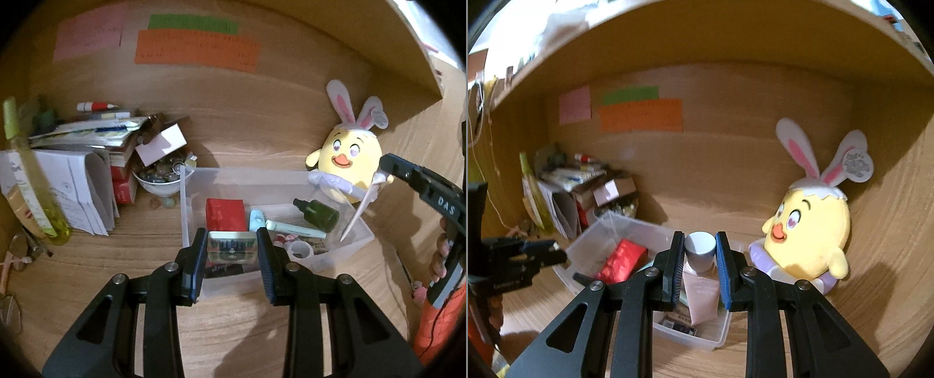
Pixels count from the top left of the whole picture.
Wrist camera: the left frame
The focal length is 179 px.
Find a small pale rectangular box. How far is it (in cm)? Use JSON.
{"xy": [232, 246], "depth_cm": 12.2}
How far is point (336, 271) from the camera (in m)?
0.23
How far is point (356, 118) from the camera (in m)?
0.34
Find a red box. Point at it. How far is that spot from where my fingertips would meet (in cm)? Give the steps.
Where the fingertips would meet: pixel (232, 234), depth ≈ 13.1 cm
Red box: pixel (223, 213), depth ≈ 25.4 cm
Ahead = object depth - fingertip depth = 25.4 - 13.1 = 12.3 cm
Right of the fingertips ≈ -1.2 cm
Down from the fingertips ≈ 0.2 cm
Total distance = √(ahead² + right² + down²) = √(12.3² + (-1.2)² + 0.2²) = 12.4 cm
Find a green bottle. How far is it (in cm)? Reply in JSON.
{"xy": [319, 213], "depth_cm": 27.0}
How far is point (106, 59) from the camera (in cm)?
18.1
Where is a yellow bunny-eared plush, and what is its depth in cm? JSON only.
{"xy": [349, 163], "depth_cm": 30.5}
